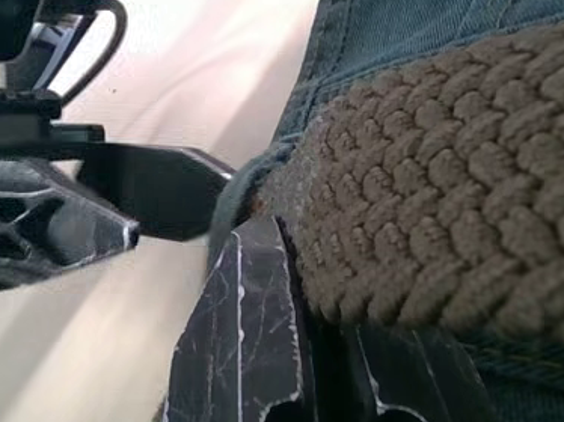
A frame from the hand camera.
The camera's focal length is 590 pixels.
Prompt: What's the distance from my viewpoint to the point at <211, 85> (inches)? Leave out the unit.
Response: 11.8

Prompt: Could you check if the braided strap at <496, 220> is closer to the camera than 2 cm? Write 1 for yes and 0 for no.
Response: 0

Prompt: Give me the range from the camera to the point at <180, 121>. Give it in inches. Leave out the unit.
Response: 12.0

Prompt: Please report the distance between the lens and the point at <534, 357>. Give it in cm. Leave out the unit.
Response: 10.2

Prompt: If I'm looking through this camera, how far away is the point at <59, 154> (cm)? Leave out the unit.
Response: 17.6

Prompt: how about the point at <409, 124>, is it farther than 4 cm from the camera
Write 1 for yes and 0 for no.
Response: 1

